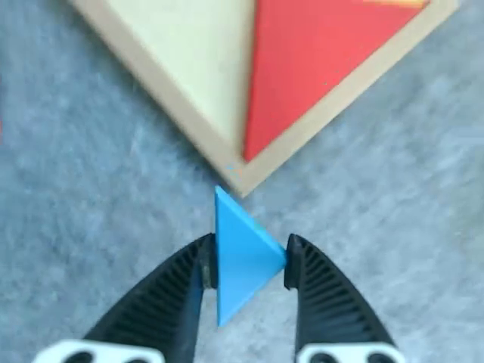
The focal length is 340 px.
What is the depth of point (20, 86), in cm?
13.4
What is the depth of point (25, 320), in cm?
14.9
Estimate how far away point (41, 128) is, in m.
0.138
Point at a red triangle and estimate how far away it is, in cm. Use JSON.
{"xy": [318, 60], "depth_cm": 13.8}
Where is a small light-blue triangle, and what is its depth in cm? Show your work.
Position in the image: (240, 266)
Edge pixels: (217, 256), (285, 255)
Apparent size = sqrt((285 - 217)**2 + (256 - 255)**2) = 68 px
Physical size ~ 2.5 cm
Distance from the camera = focal length * physical size / apparent size = 340 * 2.5 / 68 = 12.5 cm
